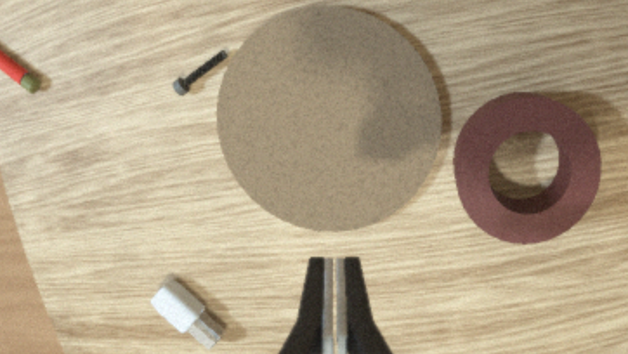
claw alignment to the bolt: 63 mm left, then 37 mm up.
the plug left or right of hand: Left.
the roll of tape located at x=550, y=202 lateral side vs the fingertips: Right.
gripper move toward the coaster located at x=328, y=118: 2 mm left, then 24 mm up, then 72 mm forward.
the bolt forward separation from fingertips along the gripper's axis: 84 mm.
